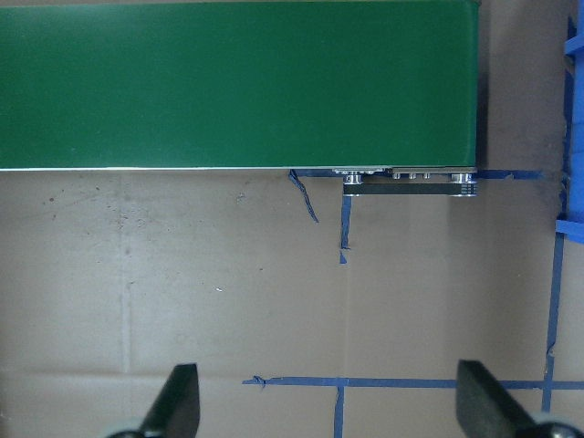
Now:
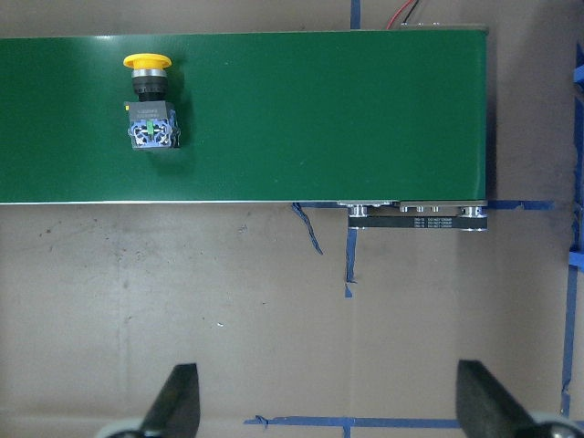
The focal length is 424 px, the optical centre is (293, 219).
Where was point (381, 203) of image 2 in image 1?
[375, 170]
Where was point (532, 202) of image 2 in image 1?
[521, 171]
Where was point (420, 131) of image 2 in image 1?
[412, 100]
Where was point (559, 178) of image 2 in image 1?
[548, 148]
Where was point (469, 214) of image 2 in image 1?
[459, 181]
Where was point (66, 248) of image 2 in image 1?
[69, 216]
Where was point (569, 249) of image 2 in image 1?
[556, 217]
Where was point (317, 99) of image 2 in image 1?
[312, 68]
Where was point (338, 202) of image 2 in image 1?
[335, 169]
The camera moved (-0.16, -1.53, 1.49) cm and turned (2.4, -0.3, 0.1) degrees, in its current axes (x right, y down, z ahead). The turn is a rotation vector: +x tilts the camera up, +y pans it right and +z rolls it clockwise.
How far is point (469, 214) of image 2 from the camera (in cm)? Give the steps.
Same point in image 1: (459, 181)
Lens distortion: small
Corrected for the turn = (459, 181) rotated by (-2.4, 0.3, -0.1) degrees = (461, 198)
Parallax in y = 198 - 214 = -16 px
Pixels from centre = 198 - 219 = -21 px
Depth = (focal length · move down - pixels from centre · move ahead) / parallax = (424 · (-1.53) - (-21) · 1.49) / (-16) = (-648.72 - (-31.29)) / (-16) = -617.43 / (-16) = 38.6 cm
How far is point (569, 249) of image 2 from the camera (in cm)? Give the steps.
Same point in image 1: (556, 217)
Lens distortion: small
Corrected for the turn = (556, 217) rotated by (-2.4, 0.3, -0.1) degrees = (559, 234)
Parallax in y = 234 - 249 = -15 px
Pixels from centre = 234 - 219 = 15 px
Depth = (focal length · move down - pixels from centre · move ahead) / parallax = (424 · (-1.53) - 15 · 1.49) / (-15) = (-648.72 - 22.35) / (-15) = -671.07 / (-15) = 44.7 cm
